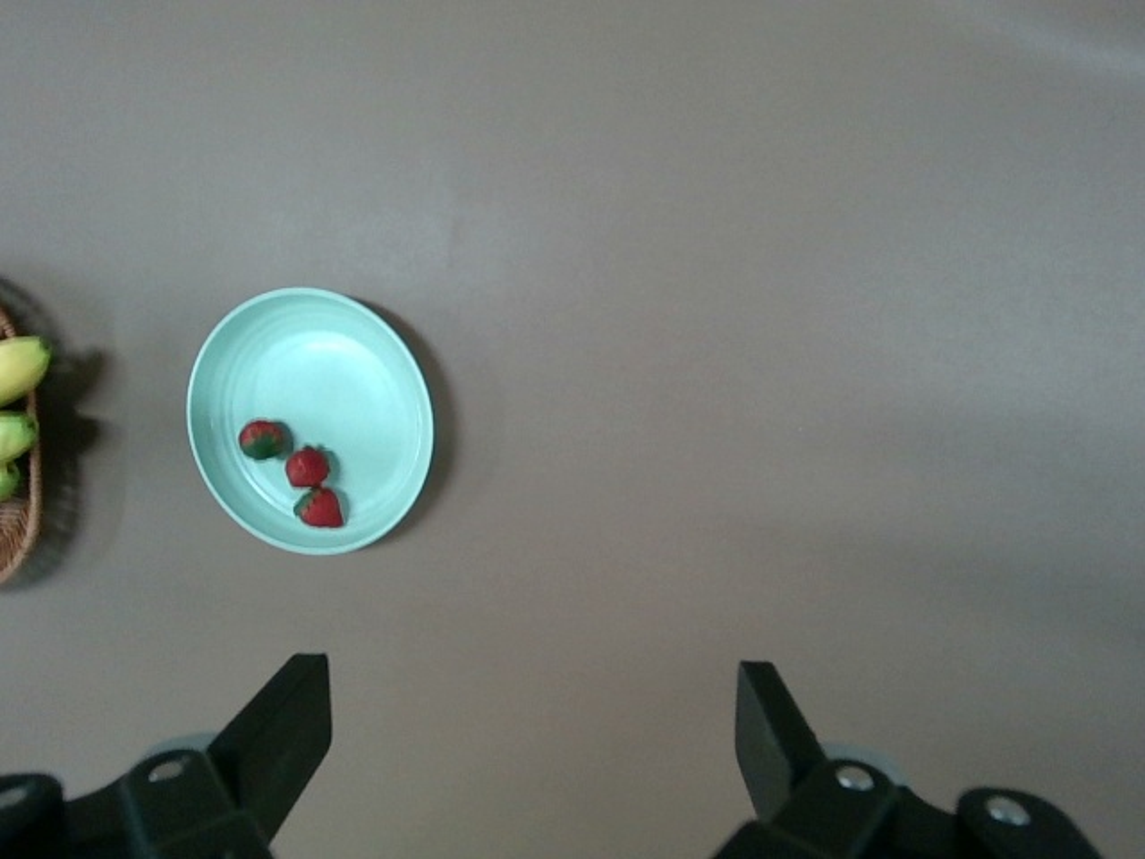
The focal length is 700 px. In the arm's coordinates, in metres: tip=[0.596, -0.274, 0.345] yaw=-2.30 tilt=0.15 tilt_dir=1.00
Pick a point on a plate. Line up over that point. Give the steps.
Plate: pixel (299, 357)
Where the gripper would land: (634, 469)
Gap right in the image ≈ -0.254 m
Gap up in the image ≈ 0.085 m
Image right, in the arm's axes = (cos(yaw), sin(yaw)) = (cos(-2.30), sin(-2.30)) = (-0.666, -0.746)
Image up, in the arm's axes = (-sin(yaw), cos(yaw)) = (0.746, -0.666)
Move = gap right · image right + gap up · image up = -0.254 · (-0.666, -0.746) + 0.085 · (0.746, -0.666) = (0.233, 0.133) m
Target = tip + move = (0.596, -0.274) + (0.233, 0.133) = (0.829, -0.141) m
Distance to move = √(0.233² + 0.133²) = 0.268 m
Lined up before the move (within 0.02 m)? 0.268 ≥ 0.02, so no
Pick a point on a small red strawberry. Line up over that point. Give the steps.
Small red strawberry: pixel (263, 437)
Where the gripper would land: (634, 469)
Gap right in the image ≈ -0.275 m
Gap up in the image ≈ 0.027 m
Image right, in the arm's axes = (cos(yaw), sin(yaw)) = (cos(-2.30), sin(-2.30)) = (-0.666, -0.746)
Image up, in the arm's axes = (-sin(yaw), cos(yaw)) = (0.746, -0.666)
Move = gap right · image right + gap up · image up = -0.275 · (-0.666, -0.746) + 0.027 · (0.746, -0.666) = (0.203, 0.187) m
Target = tip + move = (0.596, -0.274) + (0.203, 0.187) = (0.799, -0.087) m
Distance to move = √(0.203² + 0.187²) = 0.276 m
Lined up before the move (within 0.02 m)? 0.276 ≥ 0.02, so no
